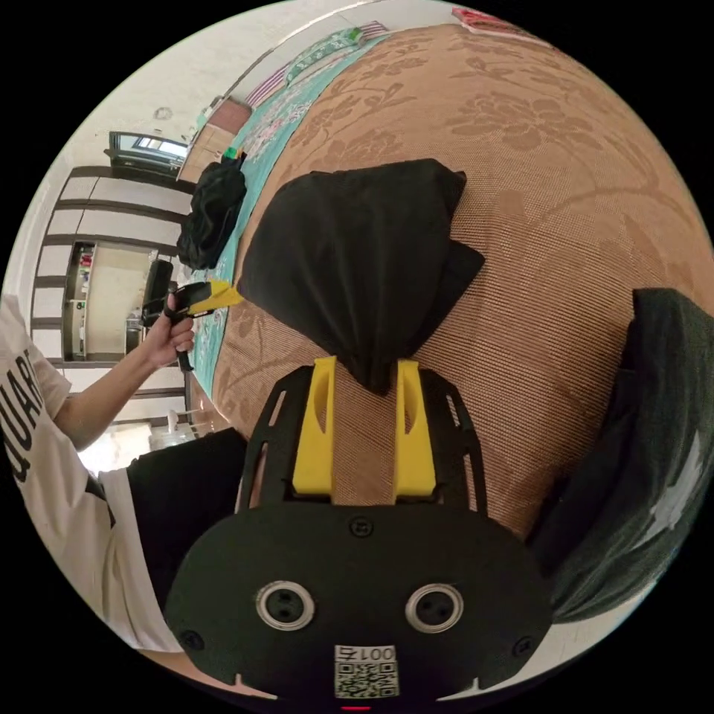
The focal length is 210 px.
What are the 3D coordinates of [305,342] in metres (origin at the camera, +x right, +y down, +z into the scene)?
(-0.066, -0.026, 0.245)

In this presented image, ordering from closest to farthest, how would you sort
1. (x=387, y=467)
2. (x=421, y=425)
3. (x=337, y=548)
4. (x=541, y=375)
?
(x=337, y=548) → (x=421, y=425) → (x=541, y=375) → (x=387, y=467)

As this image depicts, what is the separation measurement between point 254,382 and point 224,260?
1.183 ft

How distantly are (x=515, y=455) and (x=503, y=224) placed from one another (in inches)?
6.84

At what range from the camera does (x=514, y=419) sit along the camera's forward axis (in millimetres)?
120

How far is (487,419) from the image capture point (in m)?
0.130

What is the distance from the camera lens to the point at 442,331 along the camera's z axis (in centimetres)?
15.0

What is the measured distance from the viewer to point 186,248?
0.621 meters

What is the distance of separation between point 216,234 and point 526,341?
652mm

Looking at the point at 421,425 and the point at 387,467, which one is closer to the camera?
the point at 421,425

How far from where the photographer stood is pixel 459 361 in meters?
0.143

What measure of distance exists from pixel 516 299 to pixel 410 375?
0.101 meters

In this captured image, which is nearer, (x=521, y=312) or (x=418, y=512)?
(x=418, y=512)

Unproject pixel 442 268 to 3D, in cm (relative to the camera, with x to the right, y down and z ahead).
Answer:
(6.2, -7.2, 14.0)

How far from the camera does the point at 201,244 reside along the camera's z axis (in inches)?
15.61

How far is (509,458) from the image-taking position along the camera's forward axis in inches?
4.70

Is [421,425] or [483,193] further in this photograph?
[483,193]

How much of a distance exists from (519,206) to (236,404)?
441mm

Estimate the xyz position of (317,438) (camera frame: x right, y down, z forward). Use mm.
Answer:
(-16, 28, 75)

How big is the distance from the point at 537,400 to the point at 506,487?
69 millimetres

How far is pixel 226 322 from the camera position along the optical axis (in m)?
0.379

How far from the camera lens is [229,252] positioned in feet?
1.352

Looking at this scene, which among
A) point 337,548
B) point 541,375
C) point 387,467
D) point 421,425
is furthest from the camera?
point 387,467
